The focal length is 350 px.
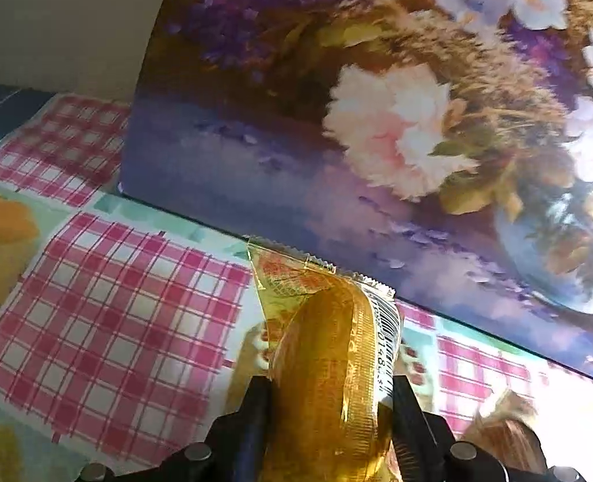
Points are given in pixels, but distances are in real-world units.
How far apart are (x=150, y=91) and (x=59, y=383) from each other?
0.17m

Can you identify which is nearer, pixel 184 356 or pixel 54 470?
pixel 54 470

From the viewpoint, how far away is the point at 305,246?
0.713ft

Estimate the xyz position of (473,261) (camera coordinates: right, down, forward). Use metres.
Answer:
(0.113, 0.010, 0.206)

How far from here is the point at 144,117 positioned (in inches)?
7.61

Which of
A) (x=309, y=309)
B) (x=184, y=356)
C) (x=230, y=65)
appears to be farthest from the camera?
(x=230, y=65)

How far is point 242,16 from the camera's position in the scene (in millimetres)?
164

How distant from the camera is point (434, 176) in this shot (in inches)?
7.41

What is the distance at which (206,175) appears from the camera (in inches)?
8.08

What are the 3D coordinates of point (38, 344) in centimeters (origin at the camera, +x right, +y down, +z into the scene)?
(-12.7, 4.3, 13.2)

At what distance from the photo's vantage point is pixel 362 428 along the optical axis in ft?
0.28

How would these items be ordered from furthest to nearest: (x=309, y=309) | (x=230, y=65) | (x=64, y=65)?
(x=64, y=65)
(x=230, y=65)
(x=309, y=309)

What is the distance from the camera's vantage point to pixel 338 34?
16.3 cm

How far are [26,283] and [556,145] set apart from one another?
12.34 inches

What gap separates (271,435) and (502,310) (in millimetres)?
201

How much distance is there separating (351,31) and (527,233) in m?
0.16

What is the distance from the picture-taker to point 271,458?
0.08 m

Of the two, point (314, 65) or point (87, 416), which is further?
point (314, 65)

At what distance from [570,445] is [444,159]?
9.20 inches

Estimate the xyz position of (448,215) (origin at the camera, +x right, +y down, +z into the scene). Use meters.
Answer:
(0.089, -0.017, 0.196)

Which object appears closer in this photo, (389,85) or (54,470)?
(54,470)

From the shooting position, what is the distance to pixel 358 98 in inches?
6.95

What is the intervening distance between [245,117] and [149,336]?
0.13 metres
